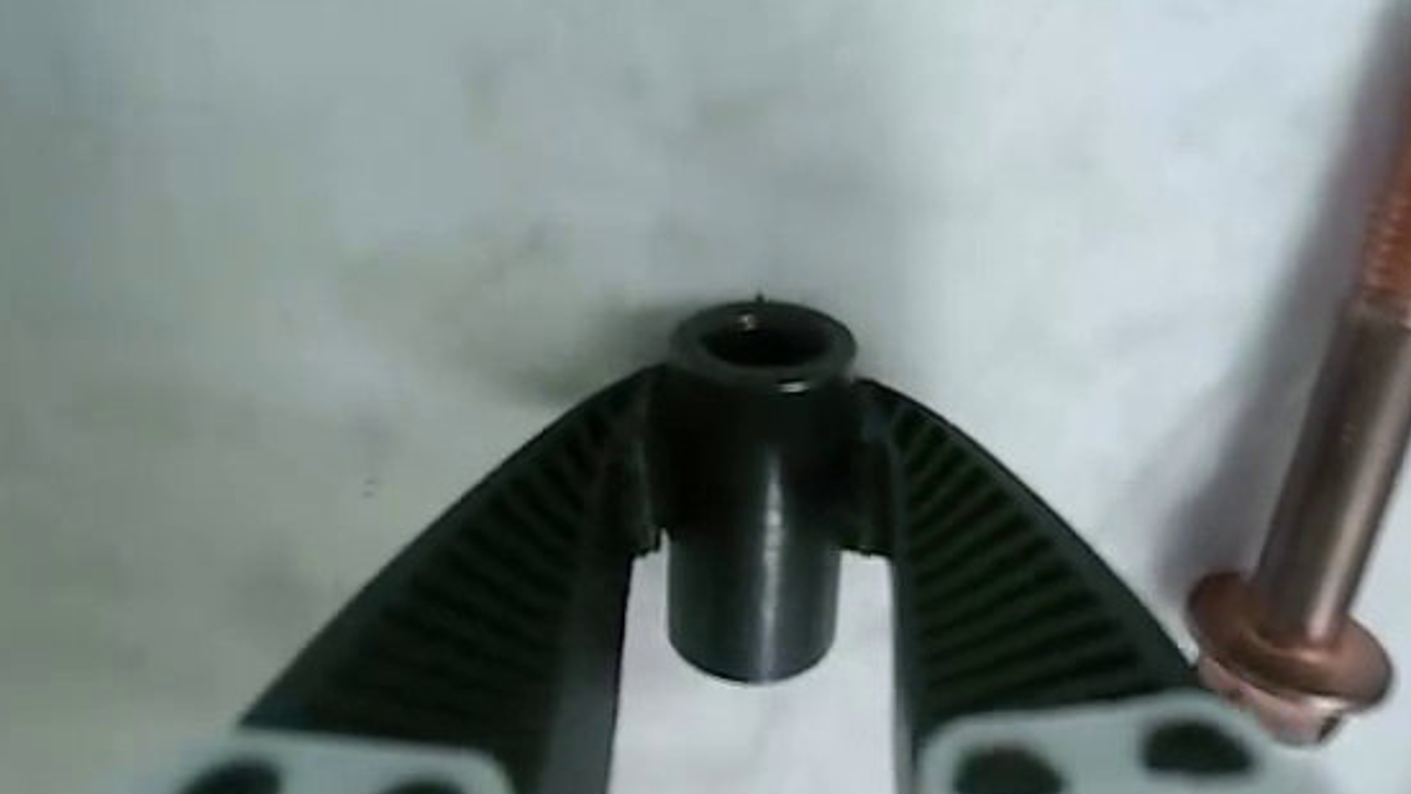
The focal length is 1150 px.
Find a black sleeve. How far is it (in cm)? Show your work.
Location: (759, 508)
Endpoints: (752, 303), (752, 682)
Apparent size = 682 - 303 = 379 px
True size ≈ 4.3 cm
Depth = focal length * true size / apparent size = 1150 * 4.3 / 379 = 13.0 cm
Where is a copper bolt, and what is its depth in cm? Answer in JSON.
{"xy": [1366, 393], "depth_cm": 12.8}
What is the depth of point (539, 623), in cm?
9.3
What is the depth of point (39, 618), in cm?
15.1
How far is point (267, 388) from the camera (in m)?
0.137
